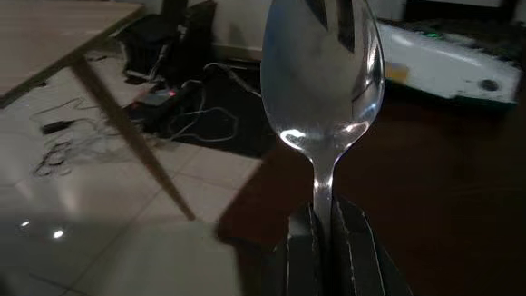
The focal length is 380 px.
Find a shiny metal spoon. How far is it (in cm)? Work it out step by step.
Position in the image: (323, 68)
Edges: (263, 98), (382, 98)
Size in pixels = 382 - 263 = 119 px
Physical size ≈ 3.9 cm
Depth = focal length · physical size / size in pixels = 380 · 3.9 / 119 = 12.5 cm
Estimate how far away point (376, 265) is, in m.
0.078
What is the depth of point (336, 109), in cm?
11.7
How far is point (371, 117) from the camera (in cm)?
11.7
